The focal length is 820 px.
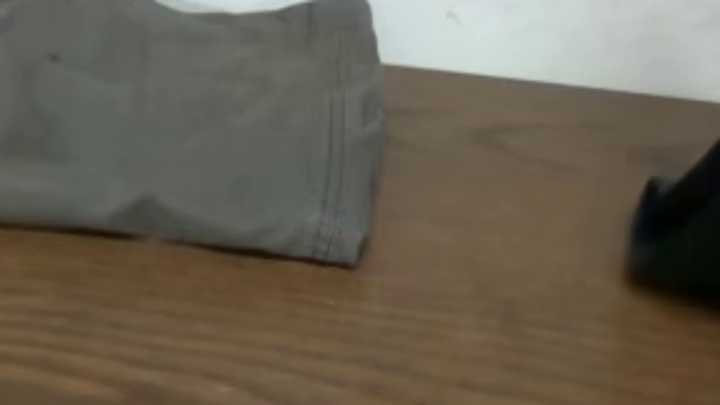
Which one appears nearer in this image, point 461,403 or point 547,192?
point 461,403

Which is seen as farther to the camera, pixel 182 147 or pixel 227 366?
pixel 182 147

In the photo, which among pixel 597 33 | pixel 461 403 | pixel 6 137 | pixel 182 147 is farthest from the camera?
pixel 597 33

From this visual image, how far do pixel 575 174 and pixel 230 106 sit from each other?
0.690 ft

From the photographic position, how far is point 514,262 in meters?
0.414

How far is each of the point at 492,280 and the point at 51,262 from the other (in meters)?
0.206

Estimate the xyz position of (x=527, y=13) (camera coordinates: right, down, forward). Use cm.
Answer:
(12.0, -13.5, 57.7)

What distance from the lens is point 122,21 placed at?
1.734 feet

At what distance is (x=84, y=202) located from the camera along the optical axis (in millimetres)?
397

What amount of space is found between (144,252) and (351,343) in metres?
0.113

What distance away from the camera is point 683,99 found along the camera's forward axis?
1.980ft

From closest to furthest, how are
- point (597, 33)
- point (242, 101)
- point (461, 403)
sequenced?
point (461, 403), point (242, 101), point (597, 33)

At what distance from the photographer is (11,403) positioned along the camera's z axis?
31.4 centimetres

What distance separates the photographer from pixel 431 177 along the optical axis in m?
0.479

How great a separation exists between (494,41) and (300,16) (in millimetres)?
147

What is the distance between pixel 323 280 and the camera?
39.0cm

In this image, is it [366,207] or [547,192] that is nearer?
[366,207]

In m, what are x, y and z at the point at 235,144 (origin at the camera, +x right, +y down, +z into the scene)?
(-0.064, -0.031, 0.438)

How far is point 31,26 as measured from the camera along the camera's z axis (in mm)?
494

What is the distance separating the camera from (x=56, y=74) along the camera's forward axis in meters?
0.460

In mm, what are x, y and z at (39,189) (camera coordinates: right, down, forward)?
(-149, -6, 395)

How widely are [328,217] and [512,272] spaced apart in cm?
9.5

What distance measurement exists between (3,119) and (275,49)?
6.63 inches
